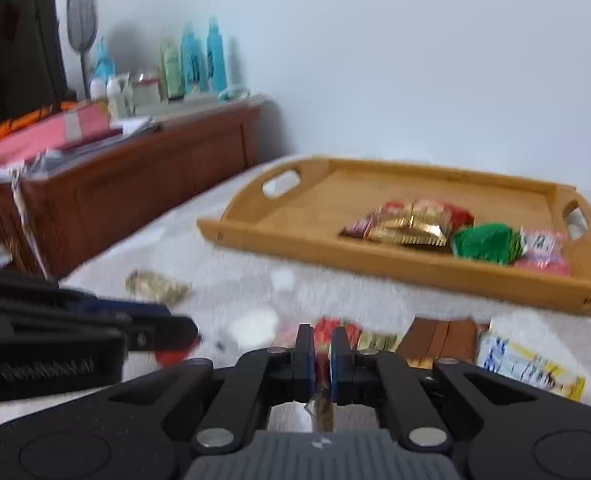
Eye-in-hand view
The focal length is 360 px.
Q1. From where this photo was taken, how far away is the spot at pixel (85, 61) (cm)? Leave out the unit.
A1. 81.3

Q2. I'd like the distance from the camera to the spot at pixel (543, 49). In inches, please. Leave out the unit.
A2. 17.9

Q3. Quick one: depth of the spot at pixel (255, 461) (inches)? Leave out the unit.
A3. 2.0

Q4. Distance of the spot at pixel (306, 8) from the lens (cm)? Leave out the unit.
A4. 63.7

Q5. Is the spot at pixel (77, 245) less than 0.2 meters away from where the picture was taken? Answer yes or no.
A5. no

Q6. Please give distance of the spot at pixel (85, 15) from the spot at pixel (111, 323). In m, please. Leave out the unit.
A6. 1.035

